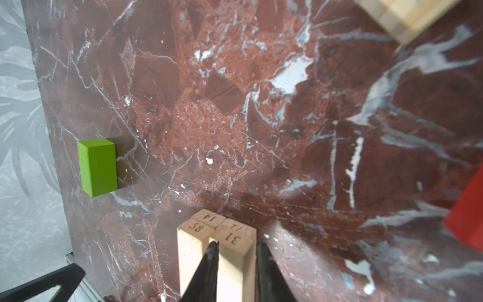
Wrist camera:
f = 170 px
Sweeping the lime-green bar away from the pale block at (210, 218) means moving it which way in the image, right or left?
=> left
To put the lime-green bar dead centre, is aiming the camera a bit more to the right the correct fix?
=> no
